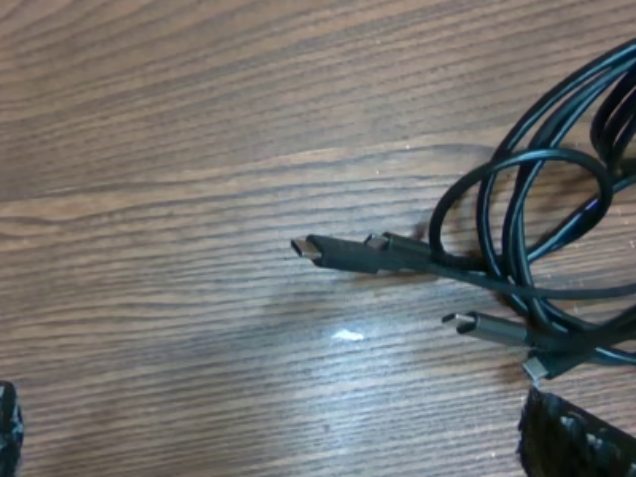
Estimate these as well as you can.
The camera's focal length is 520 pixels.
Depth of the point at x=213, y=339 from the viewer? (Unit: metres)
0.205 meters
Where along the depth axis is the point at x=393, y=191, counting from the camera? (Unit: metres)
0.232 meters
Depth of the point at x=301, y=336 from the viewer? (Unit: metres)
0.208 meters
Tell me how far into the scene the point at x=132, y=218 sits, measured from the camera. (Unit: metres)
0.218 meters
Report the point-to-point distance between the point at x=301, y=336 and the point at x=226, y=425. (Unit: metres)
0.044 meters
